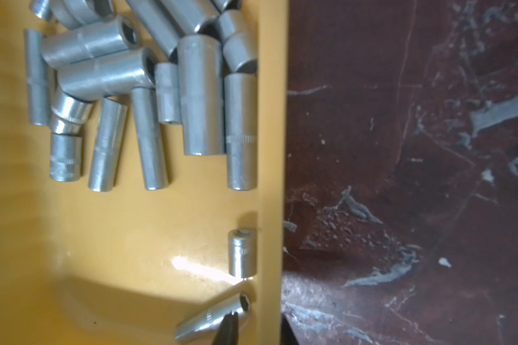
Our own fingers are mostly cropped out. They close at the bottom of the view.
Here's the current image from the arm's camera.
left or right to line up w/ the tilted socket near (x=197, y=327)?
left
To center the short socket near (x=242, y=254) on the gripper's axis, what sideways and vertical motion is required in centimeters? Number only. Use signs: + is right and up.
[-0.7, +1.4]
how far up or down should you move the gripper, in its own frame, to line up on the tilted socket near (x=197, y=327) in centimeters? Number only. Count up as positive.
-3.2
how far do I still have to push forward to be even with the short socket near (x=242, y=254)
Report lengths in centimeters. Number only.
2.5
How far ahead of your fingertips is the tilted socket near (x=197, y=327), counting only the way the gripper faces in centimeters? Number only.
2.1
